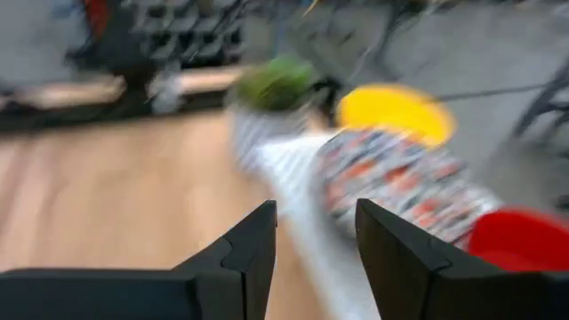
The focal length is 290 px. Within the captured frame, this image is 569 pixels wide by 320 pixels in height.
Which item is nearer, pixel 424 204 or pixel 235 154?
pixel 424 204

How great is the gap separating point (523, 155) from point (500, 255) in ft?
7.784

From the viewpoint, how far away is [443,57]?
324.7 cm

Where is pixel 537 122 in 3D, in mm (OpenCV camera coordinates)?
(2060, -328, 2349)

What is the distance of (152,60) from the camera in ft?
1.655

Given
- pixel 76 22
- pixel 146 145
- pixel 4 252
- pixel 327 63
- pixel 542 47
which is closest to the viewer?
pixel 4 252

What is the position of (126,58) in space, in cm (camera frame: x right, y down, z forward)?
(-27.0, -17.5, 48.3)

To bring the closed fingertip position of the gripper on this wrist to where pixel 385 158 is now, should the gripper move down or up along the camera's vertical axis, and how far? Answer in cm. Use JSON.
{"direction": "up", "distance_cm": 2.2}

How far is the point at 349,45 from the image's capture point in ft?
10.503

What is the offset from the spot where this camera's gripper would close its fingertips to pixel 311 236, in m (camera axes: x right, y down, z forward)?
(0.012, 0.047, 0.148)

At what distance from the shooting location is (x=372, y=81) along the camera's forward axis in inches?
104.54

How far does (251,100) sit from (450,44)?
4052 millimetres

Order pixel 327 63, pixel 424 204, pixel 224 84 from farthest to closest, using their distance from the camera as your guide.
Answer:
1. pixel 327 63
2. pixel 224 84
3. pixel 424 204

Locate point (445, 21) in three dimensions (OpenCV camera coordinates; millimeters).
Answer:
(2374, -2094, 4268)

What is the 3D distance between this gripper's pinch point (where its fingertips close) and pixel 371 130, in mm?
172

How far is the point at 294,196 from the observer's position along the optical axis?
288mm

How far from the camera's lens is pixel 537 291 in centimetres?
3.7

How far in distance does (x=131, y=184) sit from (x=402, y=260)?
0.469 metres

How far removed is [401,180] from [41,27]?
311.2 centimetres

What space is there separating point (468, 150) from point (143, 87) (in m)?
2.177

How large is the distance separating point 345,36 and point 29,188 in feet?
11.569

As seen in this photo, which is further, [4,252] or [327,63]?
[327,63]

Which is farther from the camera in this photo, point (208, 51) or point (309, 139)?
point (208, 51)

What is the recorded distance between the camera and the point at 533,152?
6.884ft

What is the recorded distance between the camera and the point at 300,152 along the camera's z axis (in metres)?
0.339

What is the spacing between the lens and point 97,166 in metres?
0.471

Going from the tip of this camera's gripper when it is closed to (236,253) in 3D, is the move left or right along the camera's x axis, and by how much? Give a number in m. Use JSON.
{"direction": "left", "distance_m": 0.022}
